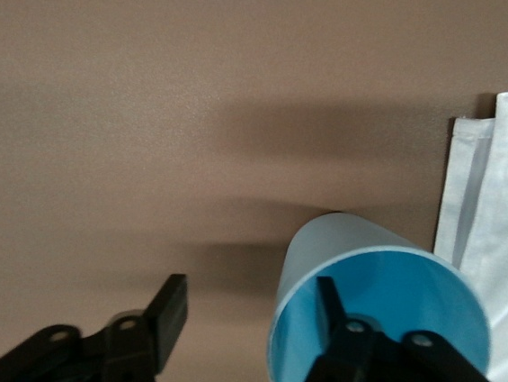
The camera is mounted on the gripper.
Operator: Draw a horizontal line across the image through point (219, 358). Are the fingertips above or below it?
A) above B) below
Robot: A) above
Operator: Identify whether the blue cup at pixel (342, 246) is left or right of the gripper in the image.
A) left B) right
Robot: B) right
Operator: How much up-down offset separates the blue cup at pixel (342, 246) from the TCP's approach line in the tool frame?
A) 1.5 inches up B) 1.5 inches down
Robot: A) 1.5 inches up
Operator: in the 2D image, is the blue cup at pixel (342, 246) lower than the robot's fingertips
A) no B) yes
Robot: A) no
